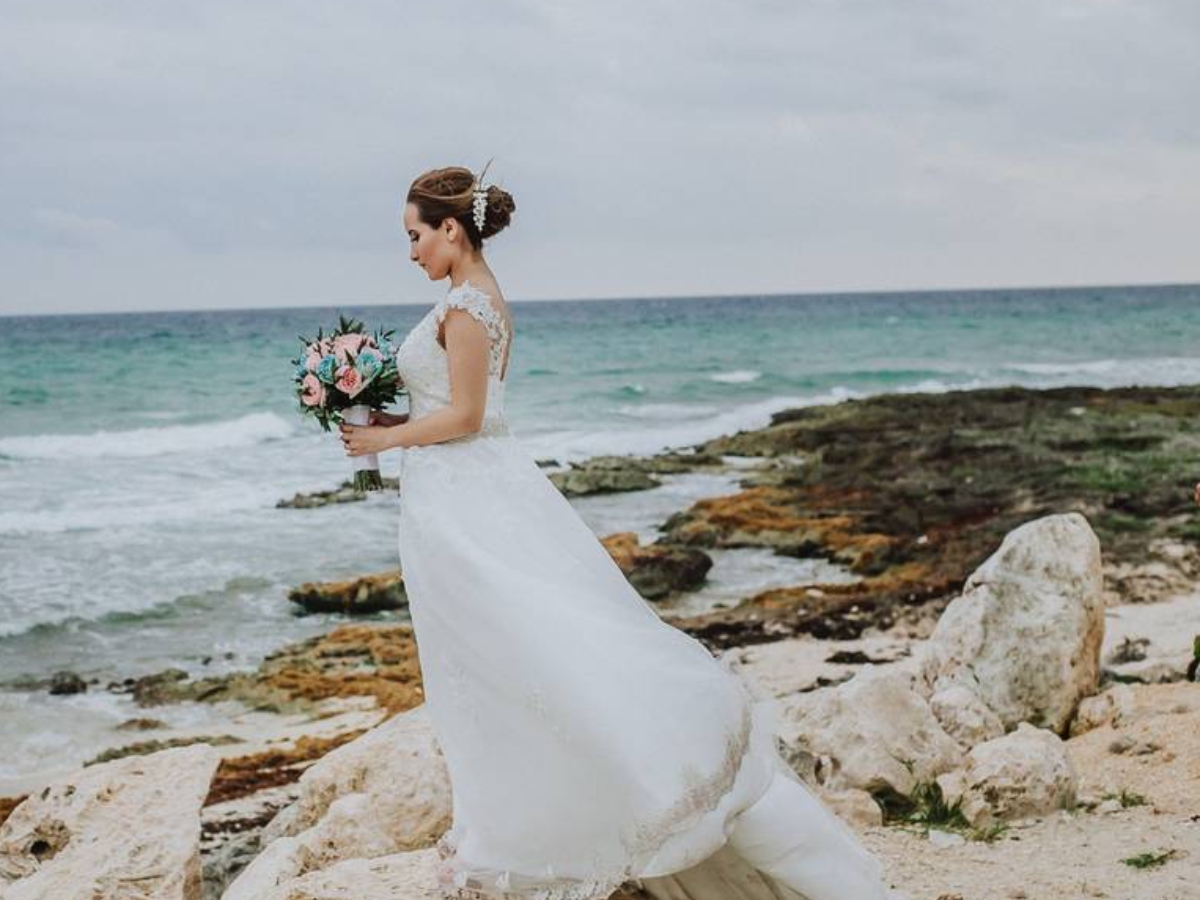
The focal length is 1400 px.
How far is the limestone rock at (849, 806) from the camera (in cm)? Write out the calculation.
Endpoints: (823, 792), (883, 825)
Actual size ≈ 30.5 cm
Size in the image = √((883 - 823)² + (825 - 792)²) = 68 px
Depth = focal length × actual size / size in the image = 1400 × 30.5 / 68 = 627.9 cm
